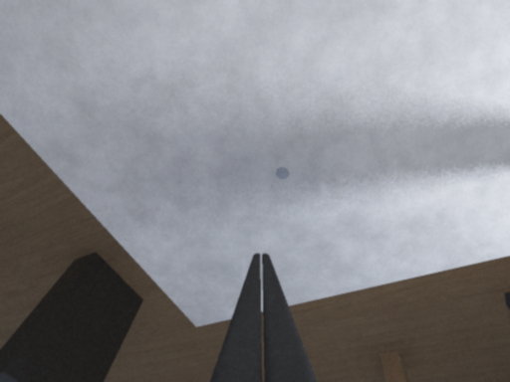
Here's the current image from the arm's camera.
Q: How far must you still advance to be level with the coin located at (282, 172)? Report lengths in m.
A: 0.282 m
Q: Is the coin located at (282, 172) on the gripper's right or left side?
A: right
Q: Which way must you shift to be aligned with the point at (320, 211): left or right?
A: right
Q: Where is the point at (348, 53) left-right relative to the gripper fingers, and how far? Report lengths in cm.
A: right by 10.8 cm
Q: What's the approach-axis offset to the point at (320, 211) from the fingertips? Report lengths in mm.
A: 274 mm
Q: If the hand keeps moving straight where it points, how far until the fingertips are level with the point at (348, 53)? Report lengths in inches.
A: 11.2 in
